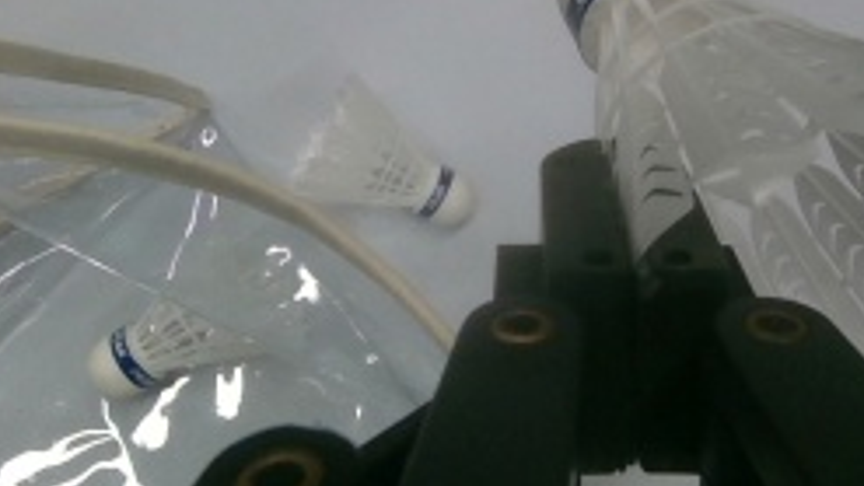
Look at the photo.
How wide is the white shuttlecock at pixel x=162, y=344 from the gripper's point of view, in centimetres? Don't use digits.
Three centimetres.

